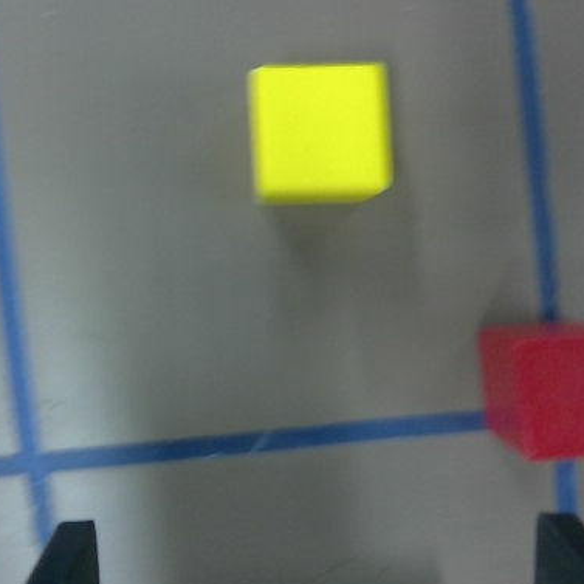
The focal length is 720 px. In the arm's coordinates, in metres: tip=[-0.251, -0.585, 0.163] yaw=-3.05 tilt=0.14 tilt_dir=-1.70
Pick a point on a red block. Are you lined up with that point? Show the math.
Red block: at (563, 381)
Spot straight below the gripper: (274, 410)
Error right in the picture ≈ 0.111 m
Error up in the picture ≈ 0.017 m
Picture right, in the arm's axes = (cos(yaw), sin(yaw)) = (cos(-3.05), sin(-3.05)) = (-0.996, -0.091)
Picture up, in the arm's axes = (-sin(yaw), cos(yaw)) = (0.091, -0.996)
Move = error right · picture right + error up · picture up = 0.111 · (-0.996, -0.091) + 0.017 · (0.091, -0.996) = (-0.109, -0.027) m
New position = tip + move = (-0.251, -0.585) + (-0.109, -0.027) = (-0.360, -0.612) m
Distance to move = √((-0.109)² + (-0.027)²) = 0.112 m
Lined up (within 0.02 m)? 0.112 ≥ 0.02, so no
